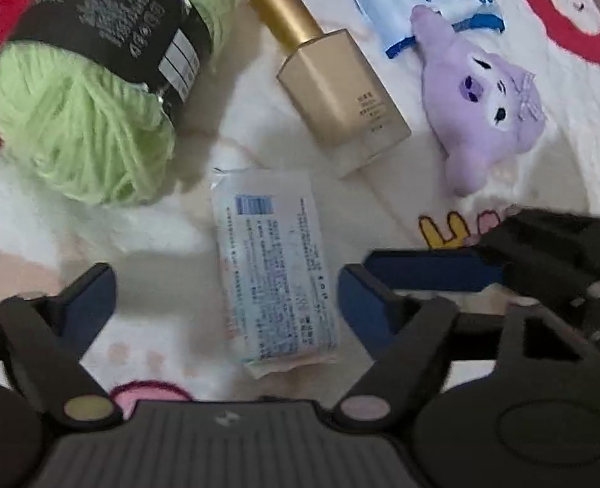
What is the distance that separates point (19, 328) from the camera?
0.078 meters

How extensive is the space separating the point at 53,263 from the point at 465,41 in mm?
244

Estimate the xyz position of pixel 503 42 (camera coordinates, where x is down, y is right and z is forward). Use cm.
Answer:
(-14.3, 16.0, 31.0)

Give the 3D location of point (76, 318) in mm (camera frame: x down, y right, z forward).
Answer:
(20, -55, 109)

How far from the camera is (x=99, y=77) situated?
0.124m

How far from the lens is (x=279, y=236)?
7.39 inches

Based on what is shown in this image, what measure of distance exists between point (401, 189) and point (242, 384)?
12.9cm

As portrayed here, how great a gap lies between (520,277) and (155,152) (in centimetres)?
14.0

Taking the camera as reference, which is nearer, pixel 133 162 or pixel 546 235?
pixel 133 162

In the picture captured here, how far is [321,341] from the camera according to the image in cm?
18.1

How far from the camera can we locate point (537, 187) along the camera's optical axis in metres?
0.294

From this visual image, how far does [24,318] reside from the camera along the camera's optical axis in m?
0.082

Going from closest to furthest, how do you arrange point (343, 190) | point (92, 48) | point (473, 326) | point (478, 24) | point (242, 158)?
1. point (473, 326)
2. point (92, 48)
3. point (242, 158)
4. point (343, 190)
5. point (478, 24)

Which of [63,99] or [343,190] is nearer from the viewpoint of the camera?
[63,99]

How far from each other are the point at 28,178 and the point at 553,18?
0.433 metres

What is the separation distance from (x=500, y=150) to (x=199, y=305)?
177mm

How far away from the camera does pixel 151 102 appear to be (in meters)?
0.138

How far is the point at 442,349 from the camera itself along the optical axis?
89mm

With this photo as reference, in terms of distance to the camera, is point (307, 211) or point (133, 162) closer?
point (133, 162)

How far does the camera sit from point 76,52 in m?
0.120

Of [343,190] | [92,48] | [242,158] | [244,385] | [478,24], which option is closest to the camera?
[92,48]

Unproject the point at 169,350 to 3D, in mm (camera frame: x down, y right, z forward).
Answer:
(43, -50, 178)

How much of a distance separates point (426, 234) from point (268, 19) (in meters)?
0.140
